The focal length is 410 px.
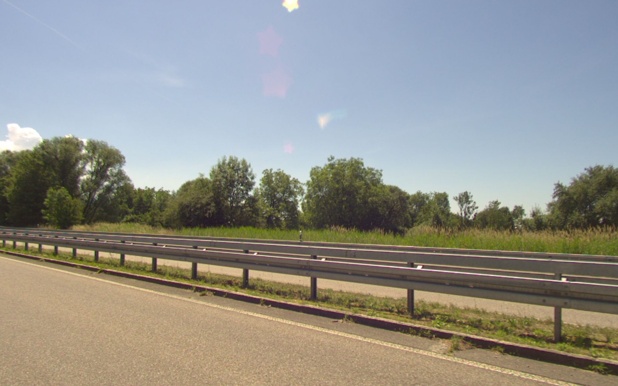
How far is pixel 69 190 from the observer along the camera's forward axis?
71.8m

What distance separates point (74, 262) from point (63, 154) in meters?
69.6

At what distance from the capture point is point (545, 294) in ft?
16.3

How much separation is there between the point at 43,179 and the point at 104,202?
10.5 m

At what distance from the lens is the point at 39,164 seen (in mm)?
69958

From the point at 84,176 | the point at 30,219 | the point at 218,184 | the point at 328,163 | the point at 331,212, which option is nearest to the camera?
the point at 218,184

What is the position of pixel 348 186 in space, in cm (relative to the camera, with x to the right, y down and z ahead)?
(516, -77, 5426)

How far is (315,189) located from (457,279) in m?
54.1

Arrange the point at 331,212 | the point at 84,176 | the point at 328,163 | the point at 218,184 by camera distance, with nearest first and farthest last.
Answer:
the point at 218,184 → the point at 331,212 → the point at 328,163 → the point at 84,176

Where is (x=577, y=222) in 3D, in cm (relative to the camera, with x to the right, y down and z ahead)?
(3510, 375, 5495)

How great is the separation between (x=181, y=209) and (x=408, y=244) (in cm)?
2559

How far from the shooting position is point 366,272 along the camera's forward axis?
659 cm

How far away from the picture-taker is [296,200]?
72.7m

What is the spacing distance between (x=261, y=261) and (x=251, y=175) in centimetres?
3526

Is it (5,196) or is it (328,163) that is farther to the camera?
(5,196)

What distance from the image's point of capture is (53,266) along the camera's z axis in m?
13.5

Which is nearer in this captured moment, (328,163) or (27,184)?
(328,163)

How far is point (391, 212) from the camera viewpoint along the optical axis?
58.3 metres

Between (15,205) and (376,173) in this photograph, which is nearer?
(376,173)

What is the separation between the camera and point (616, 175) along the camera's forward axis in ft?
183

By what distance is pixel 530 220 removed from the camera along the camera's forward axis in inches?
1561

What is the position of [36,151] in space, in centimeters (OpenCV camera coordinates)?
(-4856, -719, 7250)

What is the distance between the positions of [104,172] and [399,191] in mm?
55171
